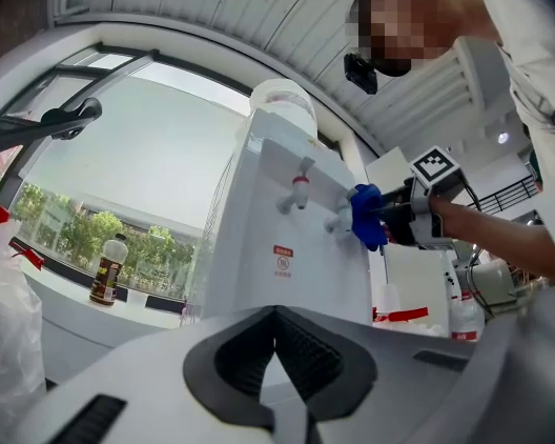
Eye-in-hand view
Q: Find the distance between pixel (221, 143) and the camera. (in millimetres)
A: Roughly 1108 millimetres.
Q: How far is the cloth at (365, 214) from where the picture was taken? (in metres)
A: It's about 0.299 metres away.
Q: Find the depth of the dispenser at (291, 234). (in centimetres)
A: Approximately 24.5 centimetres.
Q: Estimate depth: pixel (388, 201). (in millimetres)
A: About 264 millimetres from the camera.
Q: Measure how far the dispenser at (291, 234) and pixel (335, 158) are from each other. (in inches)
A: 9.4 inches or so.
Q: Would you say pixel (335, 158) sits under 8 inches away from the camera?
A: no
